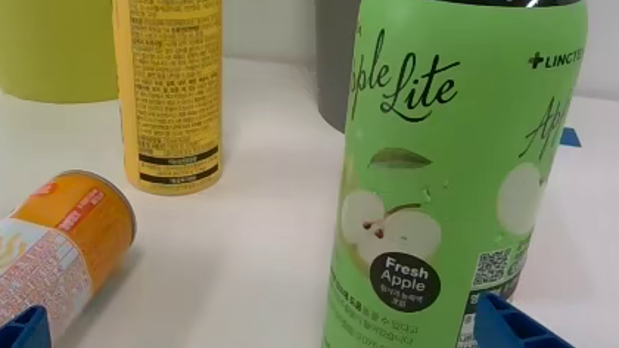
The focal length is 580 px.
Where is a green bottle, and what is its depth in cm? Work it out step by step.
Pixel: (450, 162)
Endpoints: (348, 110), (558, 133)
Apparent size = sqrt((558 - 348)**2 + (133 - 110)**2) = 211 px
Actual size ~ 5.8 cm
Depth = focal length * actual size / apparent size = 580 * 5.8 / 211 = 15.9 cm
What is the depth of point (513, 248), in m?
0.169
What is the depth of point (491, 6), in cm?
13.7
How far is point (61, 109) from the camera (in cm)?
47.7
